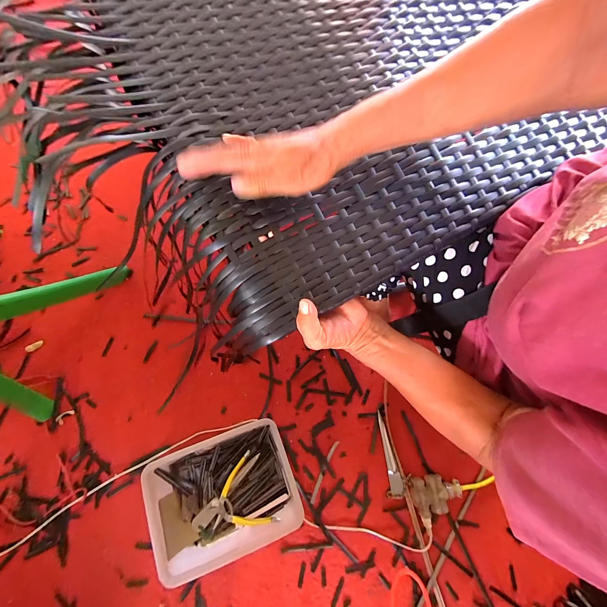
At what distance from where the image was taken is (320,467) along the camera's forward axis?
1.983 ft

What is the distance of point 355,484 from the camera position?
59.7 centimetres

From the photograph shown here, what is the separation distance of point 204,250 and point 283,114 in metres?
0.192

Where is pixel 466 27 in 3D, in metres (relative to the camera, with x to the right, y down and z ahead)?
(0.217, -0.367, 0.360)

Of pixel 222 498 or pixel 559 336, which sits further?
pixel 222 498

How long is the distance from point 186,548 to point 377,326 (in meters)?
0.585

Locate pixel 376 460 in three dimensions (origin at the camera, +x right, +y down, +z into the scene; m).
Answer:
(0.168, 0.361, 0.622)

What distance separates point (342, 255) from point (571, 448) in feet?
0.776

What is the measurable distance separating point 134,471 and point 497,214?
803 millimetres

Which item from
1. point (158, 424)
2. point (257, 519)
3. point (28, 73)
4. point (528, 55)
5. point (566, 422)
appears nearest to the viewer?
point (566, 422)

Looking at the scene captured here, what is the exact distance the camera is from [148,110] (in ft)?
1.016

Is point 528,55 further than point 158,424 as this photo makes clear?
No

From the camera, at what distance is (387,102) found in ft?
0.778

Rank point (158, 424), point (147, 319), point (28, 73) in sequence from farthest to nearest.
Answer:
1. point (147, 319)
2. point (158, 424)
3. point (28, 73)

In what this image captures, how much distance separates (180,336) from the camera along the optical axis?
67.2 cm

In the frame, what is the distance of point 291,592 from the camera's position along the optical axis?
0.573 metres

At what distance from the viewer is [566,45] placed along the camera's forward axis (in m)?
0.206

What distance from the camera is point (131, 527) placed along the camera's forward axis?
1.920ft

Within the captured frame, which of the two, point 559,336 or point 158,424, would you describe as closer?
point 559,336

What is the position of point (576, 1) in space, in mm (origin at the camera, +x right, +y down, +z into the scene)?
(197, -218, 195)

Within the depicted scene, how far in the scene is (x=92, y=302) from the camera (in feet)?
2.277

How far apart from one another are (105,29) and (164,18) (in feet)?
0.227

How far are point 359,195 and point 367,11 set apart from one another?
0.251 m
